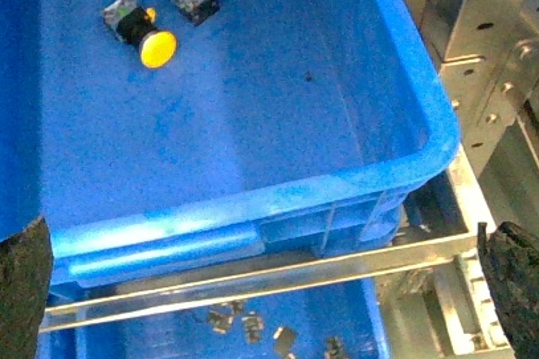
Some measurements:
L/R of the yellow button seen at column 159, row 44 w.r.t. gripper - left
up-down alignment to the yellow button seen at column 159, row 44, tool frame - 12.0 cm down
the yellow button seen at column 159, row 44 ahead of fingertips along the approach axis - 40.3 cm
